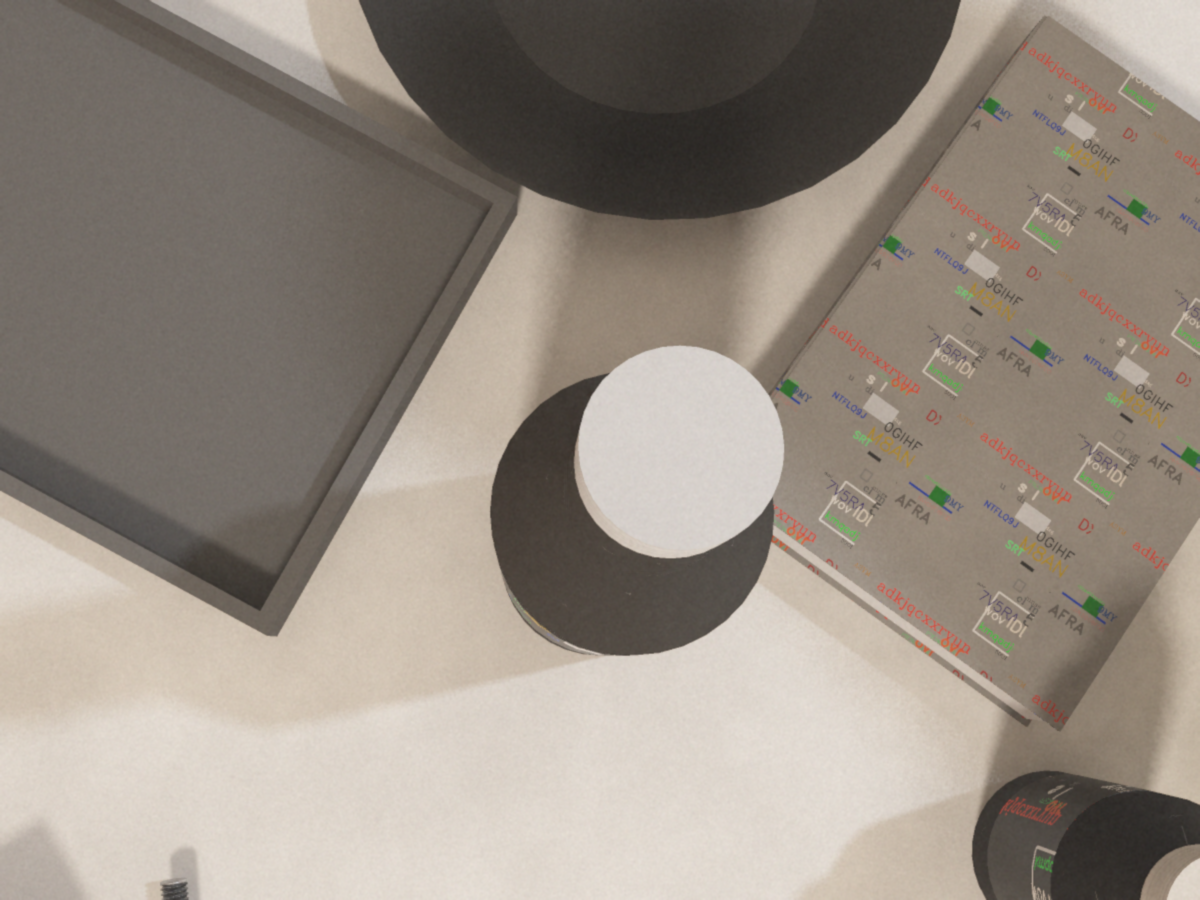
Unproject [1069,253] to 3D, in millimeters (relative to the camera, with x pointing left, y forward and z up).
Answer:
(-142, 426, 59)

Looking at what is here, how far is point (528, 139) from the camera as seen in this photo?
1.425 feet

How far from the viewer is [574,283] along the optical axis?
0.445 m

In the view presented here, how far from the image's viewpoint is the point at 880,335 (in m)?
0.419

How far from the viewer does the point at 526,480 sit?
0.276 m

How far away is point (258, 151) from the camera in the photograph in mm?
443

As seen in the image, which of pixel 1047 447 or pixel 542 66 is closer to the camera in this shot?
pixel 1047 447

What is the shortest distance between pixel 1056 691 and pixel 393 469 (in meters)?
0.207

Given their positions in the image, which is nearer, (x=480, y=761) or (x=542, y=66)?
(x=480, y=761)

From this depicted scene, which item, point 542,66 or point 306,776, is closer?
point 306,776

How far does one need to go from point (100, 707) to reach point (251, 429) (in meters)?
0.093

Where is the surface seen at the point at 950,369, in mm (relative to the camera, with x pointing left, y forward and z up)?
(-104, 419, 24)

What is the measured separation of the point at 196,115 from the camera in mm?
444

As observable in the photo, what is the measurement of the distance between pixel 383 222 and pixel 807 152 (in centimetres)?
13.3

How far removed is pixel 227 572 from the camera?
1.391ft

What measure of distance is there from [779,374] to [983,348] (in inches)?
2.47

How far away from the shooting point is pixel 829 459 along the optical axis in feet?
1.356
